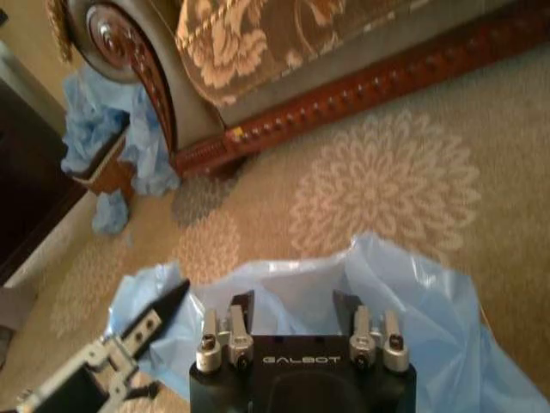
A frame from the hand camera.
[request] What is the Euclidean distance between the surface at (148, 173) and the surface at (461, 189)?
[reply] 105.9 centimeters
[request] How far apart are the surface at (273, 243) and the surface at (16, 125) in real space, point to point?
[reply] 191.8 centimeters
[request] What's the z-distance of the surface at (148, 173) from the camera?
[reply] 112.5 centimeters
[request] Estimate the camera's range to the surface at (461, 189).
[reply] 59.4 centimeters
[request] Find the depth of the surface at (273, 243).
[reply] 78.5 centimeters
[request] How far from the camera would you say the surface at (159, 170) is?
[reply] 114.0 centimeters
